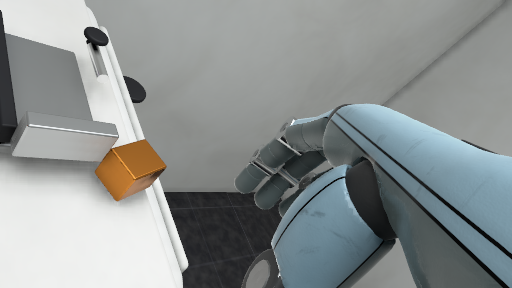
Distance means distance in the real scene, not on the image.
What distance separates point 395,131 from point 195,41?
3.554 ft

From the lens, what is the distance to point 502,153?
1.677 m

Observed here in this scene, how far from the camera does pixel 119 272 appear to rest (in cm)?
39.2

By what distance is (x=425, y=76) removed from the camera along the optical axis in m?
1.938

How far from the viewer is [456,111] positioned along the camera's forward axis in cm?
182.2

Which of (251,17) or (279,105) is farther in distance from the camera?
(279,105)

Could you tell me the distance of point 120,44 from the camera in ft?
3.317

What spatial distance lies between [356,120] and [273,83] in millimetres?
1359

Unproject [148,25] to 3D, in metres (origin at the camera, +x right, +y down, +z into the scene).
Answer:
(-0.298, -0.329, 1.001)

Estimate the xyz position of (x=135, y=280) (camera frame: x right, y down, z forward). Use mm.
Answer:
(-133, 151, 398)

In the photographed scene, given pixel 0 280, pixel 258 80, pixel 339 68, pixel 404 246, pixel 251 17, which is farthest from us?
pixel 339 68

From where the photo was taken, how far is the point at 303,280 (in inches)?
4.25

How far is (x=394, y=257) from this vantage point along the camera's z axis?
194.8cm

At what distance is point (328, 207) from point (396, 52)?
5.766ft

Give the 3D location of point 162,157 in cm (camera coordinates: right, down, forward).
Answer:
(-40.2, 5.8, 155.2)

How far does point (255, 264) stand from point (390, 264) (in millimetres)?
2062

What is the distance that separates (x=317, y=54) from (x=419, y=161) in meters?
1.411

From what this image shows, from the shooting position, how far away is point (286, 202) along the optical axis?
24.8cm

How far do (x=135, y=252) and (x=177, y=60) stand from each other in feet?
2.736

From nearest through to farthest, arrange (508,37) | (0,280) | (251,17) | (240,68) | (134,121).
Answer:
(0,280) → (134,121) → (251,17) → (240,68) → (508,37)

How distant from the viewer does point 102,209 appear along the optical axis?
1.404 feet

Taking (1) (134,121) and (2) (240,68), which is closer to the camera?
(1) (134,121)
